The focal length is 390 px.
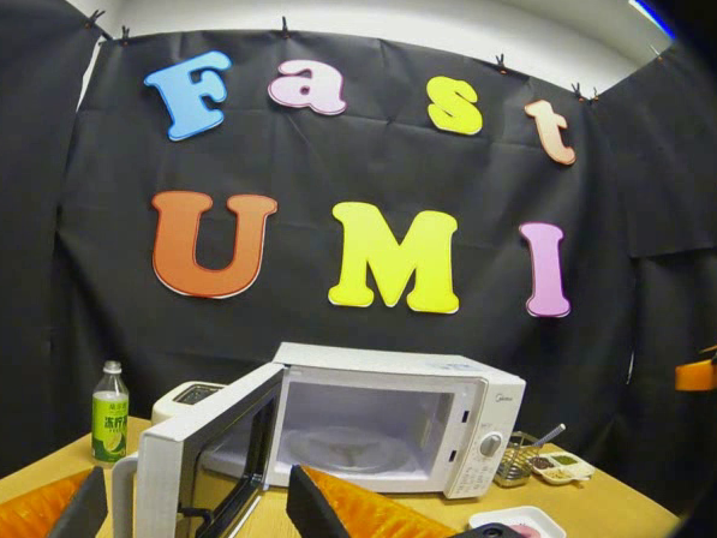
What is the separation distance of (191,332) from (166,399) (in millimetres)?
395

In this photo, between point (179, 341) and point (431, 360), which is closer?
point (431, 360)

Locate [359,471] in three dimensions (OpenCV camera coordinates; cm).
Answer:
(3.1, 38.1, 57.7)

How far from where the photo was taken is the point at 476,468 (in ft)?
1.779

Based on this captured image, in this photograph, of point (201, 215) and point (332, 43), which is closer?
point (201, 215)

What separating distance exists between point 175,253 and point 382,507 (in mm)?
911

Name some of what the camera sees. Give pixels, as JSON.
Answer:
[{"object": "swung-out door", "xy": [202, 496]}]

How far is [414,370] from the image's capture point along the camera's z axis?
59.9cm

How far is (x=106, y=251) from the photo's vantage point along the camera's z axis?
82.2cm

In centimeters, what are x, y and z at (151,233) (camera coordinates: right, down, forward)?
(-51.5, -11.2, 86.9)

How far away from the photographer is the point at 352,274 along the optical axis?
38.74 inches

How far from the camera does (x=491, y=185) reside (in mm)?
1109

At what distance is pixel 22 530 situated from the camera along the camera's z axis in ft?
0.166

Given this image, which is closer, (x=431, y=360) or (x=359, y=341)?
(x=431, y=360)

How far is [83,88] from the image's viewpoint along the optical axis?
2.826 feet

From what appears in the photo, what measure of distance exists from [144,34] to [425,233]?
4.095 feet

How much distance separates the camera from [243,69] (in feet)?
3.328

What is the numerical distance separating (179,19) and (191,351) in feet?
4.475
